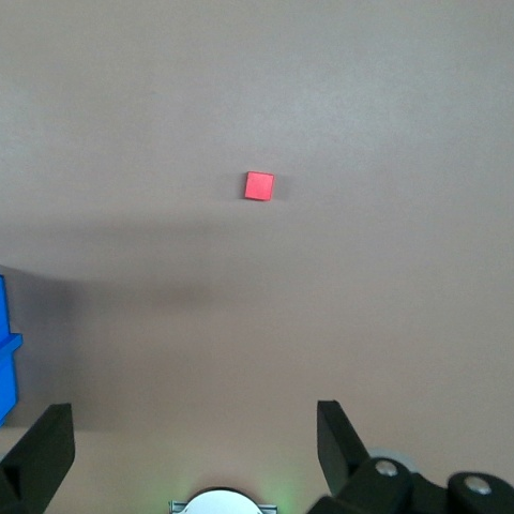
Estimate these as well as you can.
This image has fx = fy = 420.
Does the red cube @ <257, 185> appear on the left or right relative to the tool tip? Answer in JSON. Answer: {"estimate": "right"}
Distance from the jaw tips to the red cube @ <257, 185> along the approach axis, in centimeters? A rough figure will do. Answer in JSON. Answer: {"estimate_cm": 41}
